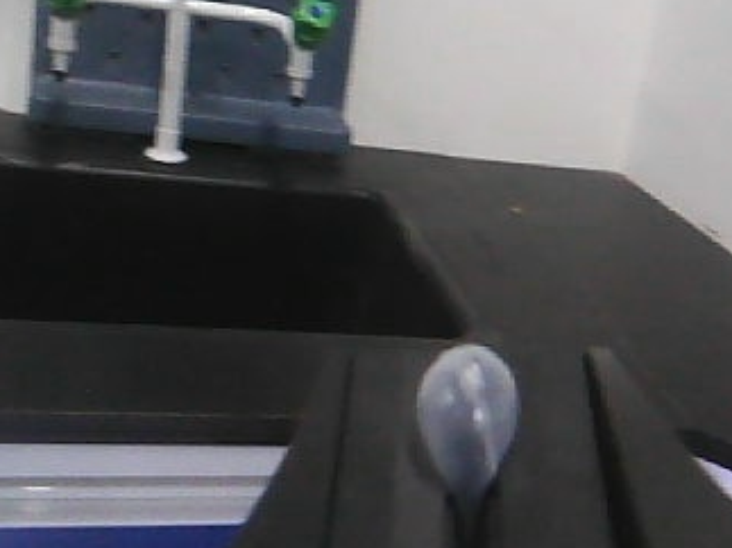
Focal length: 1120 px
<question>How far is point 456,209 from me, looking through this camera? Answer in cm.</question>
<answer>I'd say 129.5 centimeters.</answer>
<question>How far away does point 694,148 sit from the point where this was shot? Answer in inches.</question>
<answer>55.8 inches from the camera.</answer>
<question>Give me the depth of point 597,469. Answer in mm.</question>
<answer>I'd say 101 millimeters.</answer>
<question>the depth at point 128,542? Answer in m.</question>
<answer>Approximately 0.813 meters.</answer>
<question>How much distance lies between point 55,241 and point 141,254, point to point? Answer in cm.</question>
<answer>The distance is about 9.2 centimeters.</answer>
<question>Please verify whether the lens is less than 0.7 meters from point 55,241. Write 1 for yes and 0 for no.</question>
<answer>0</answer>
